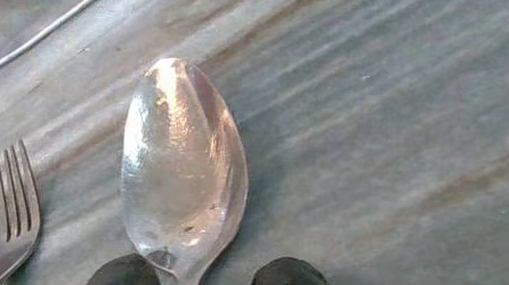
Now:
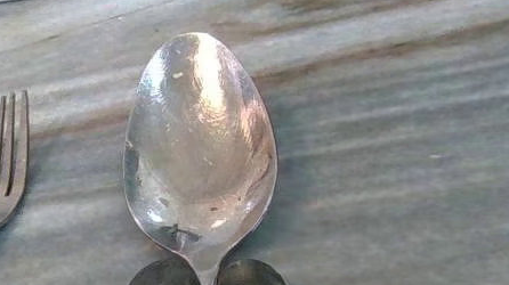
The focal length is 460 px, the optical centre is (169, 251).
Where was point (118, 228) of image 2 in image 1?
[118, 227]
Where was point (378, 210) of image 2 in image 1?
[323, 140]
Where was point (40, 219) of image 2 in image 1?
[58, 240]
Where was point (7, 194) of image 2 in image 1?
[29, 229]
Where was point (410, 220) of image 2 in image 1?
[351, 140]
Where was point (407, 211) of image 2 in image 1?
[349, 133]
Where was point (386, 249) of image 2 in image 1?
[335, 171]
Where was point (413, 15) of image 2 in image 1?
out of view
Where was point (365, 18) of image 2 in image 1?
out of view
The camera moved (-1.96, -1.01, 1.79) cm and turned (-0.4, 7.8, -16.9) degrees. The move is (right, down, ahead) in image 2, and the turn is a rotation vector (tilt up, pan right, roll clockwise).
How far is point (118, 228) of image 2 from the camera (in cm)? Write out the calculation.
Match in image 1: (118, 227)
Lens distortion: small
Corrected for the turn = (118, 227) rotated by (0.4, -7.8, 16.9) degrees = (64, 200)
Shift in x = 64 - 118 = -54 px
Pixels from centre = 64 - 169 = -105 px
Depth = (focal length · move right - pixels from centre · move ahead) / shift = (460 · (-1.96) - (-105) · 1.79) / (-54) = (-901.6 - (-187.95)) / (-54) = -713.65 / (-54) = 13.2 cm
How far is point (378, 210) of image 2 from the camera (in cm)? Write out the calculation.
Match in image 1: (323, 140)
Lens distortion: small
Corrected for the turn = (323, 140) rotated by (0.4, -7.8, 16.9) degrees = (282, 180)
Shift in x = 282 - 378 = -96 px
Pixels from centre = 282 - 169 = 113 px
Depth = (focal length · move right - pixels from centre · move ahead) / shift = (460 · (-1.96) - 113 · 1.79) / (-96) = (-901.6 - 202.27) / (-96) = -1103.87 / (-96) = 11.5 cm
